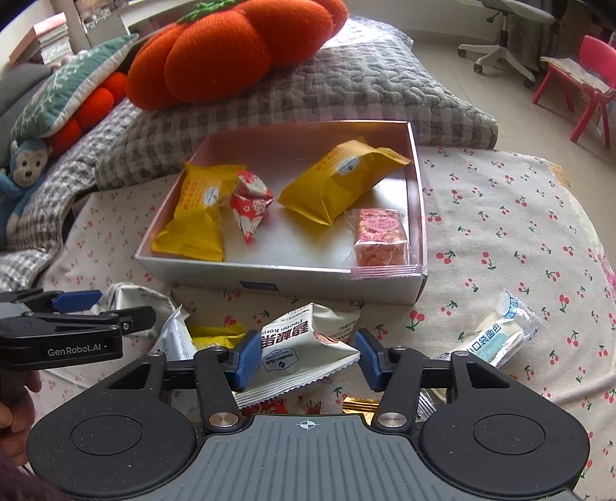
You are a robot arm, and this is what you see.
Operator: Is it the spot at pixel (436, 347) or the spot at pixel (474, 198) that's closer to the camera?
Robot: Closer: the spot at pixel (436, 347)
Operator: Is it the spot at pixel (503, 341) or the spot at pixel (288, 350) that's closer to the camera?
Robot: Closer: the spot at pixel (288, 350)
Operator: Is it the spot at pixel (432, 79) or the spot at pixel (533, 371) that's closer to the camera?
Robot: Closer: the spot at pixel (533, 371)
